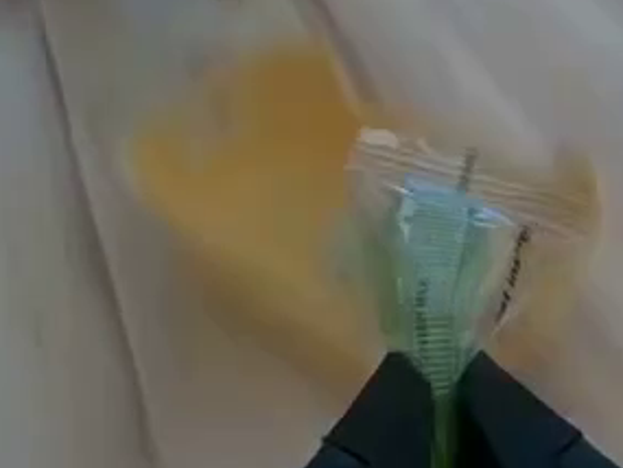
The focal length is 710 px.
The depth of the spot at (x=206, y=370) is 10.2in.
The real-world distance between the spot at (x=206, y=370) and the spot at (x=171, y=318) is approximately 1.1in.
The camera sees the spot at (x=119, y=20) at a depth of 16.0in.
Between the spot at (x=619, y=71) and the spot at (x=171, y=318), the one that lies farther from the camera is the spot at (x=619, y=71).
